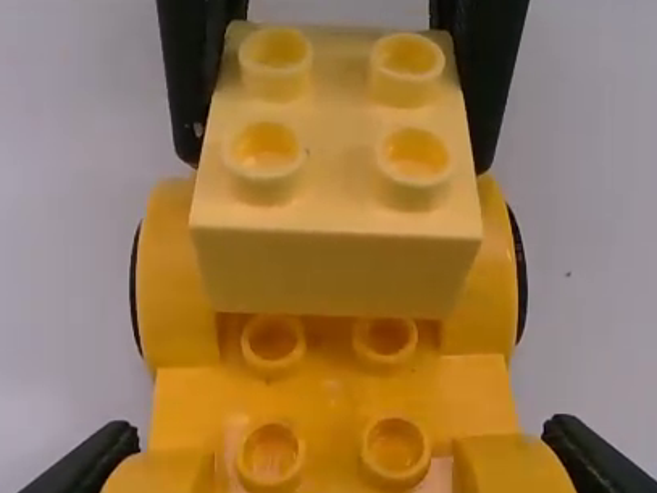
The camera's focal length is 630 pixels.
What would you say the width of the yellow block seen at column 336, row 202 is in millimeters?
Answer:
~32 mm
